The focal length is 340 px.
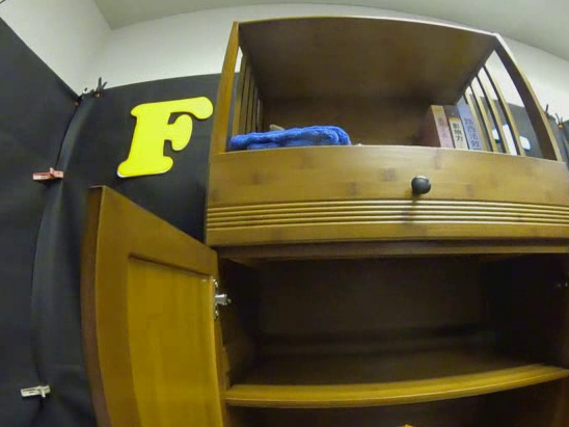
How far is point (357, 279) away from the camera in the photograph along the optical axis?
74.1 centimetres

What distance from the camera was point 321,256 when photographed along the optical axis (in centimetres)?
42.2

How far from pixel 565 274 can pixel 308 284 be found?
0.546 m

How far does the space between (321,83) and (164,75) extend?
629 millimetres

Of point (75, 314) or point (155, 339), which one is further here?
point (75, 314)

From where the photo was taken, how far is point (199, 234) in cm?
86.9

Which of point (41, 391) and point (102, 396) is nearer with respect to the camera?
point (102, 396)

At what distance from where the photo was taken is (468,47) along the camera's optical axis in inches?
24.23

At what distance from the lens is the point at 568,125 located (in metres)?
1.069

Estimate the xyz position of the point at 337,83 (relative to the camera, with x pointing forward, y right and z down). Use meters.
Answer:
(0.859, 0.138, -0.418)

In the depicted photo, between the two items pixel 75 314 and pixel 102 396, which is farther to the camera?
pixel 75 314

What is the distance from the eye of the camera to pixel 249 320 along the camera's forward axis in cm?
61.6

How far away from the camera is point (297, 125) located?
927 millimetres

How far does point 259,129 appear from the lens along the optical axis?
85.7cm

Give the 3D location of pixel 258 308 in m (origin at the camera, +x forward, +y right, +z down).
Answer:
(0.727, -0.063, 0.242)

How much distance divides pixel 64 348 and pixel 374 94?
1.225m

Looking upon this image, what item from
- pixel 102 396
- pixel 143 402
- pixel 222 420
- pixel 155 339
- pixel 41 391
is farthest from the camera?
pixel 41 391

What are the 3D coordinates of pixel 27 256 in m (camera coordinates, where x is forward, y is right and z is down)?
(0.759, -0.760, 0.090)

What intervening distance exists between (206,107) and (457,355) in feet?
3.443

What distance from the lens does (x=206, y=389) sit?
0.310m

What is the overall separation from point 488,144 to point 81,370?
127.6 centimetres

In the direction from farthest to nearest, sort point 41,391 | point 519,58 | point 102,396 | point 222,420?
point 519,58
point 41,391
point 222,420
point 102,396

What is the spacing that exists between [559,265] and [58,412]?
4.266ft
